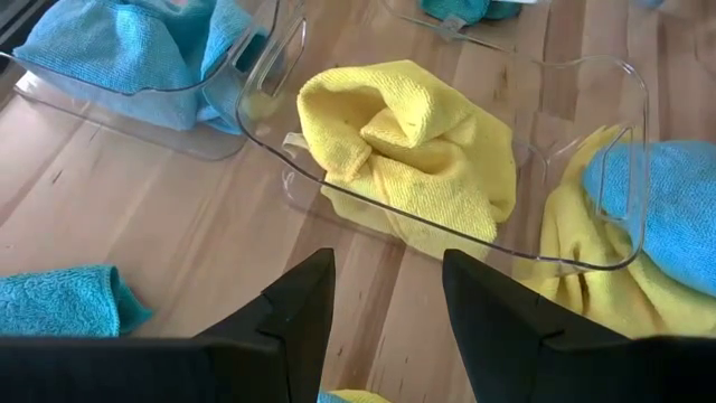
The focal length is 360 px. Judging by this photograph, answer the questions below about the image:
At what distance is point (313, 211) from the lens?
12.44 inches

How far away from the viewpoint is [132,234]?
0.295 m

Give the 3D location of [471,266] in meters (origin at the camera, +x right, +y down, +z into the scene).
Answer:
(0.027, 0.015, 0.090)

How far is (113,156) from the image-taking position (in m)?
0.321

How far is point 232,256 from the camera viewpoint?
0.294m

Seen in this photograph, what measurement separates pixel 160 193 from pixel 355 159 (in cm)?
17.5

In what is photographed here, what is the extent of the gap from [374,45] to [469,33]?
116mm

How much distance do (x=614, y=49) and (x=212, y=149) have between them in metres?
0.470

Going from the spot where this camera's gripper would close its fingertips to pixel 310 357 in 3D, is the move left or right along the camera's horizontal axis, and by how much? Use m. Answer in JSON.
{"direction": "left", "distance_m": 0.021}

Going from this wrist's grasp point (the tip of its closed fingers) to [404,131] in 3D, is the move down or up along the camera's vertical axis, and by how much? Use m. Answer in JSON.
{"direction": "up", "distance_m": 0.073}

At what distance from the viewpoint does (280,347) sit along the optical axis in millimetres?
56

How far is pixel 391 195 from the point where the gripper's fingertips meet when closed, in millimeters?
162

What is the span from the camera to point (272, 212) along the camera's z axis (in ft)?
1.025

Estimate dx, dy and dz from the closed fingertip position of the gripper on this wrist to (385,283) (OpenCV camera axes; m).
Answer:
(0.010, 0.045, 0.186)

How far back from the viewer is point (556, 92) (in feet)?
1.293

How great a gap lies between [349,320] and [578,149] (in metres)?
0.280

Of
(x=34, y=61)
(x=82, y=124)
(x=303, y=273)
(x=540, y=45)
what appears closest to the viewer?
(x=303, y=273)

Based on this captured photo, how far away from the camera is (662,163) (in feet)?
0.910

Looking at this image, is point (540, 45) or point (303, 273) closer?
point (303, 273)

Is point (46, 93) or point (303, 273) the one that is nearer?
point (303, 273)

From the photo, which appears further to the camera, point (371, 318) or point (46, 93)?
point (46, 93)

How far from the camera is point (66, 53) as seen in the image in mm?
263

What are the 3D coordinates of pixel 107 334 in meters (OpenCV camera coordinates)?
(-0.176, 0.090, 0.250)

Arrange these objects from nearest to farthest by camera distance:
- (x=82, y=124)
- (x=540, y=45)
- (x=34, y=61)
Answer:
(x=34, y=61), (x=82, y=124), (x=540, y=45)

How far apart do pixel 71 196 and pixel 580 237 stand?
16.24 inches

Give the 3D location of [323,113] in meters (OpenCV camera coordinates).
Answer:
(-0.028, -0.070, 0.275)

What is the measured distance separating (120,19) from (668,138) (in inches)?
20.78
